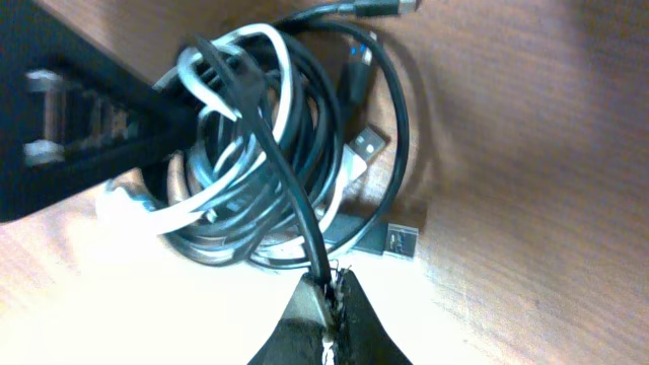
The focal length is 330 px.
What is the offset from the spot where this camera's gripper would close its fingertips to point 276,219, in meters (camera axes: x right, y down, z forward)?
(-0.018, -0.019, 0.041)

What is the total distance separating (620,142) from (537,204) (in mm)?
36

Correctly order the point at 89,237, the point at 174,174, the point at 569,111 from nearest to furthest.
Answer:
the point at 569,111, the point at 174,174, the point at 89,237

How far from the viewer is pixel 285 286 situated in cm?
16.3

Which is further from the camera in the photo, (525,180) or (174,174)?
(174,174)

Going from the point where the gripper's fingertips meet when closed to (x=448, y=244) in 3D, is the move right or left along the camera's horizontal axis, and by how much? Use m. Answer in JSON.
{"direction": "right", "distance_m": 0.055}

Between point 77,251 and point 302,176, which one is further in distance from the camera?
point 77,251

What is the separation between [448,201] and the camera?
0.461 ft

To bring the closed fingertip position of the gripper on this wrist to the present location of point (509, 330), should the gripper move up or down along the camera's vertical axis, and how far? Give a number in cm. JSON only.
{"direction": "down", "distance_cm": 2.7}

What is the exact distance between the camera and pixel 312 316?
7.1 cm

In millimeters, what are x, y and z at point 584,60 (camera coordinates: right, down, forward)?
(101, -46, 125)

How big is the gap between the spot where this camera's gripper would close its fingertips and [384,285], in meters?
0.063

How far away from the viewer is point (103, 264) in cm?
19.6

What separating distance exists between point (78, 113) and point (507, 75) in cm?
15.9

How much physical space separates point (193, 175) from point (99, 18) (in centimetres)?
11.6

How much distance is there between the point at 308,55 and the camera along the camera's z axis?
13.6 centimetres

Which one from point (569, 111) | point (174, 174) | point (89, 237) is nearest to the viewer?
point (569, 111)

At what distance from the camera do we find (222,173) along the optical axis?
14.0 cm

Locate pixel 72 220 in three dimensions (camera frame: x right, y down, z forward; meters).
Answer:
(-0.154, 0.024, 0.201)

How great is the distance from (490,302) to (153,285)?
0.174m

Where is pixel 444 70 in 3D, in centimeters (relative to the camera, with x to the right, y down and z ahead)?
(5.2, -4.7, 13.8)

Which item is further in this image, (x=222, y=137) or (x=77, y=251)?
(x=77, y=251)

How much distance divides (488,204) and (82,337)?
245 millimetres

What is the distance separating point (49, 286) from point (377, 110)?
232 mm

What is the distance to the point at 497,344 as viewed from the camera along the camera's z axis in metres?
0.138

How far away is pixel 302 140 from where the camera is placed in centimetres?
13.5

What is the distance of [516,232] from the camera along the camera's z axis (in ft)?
0.439
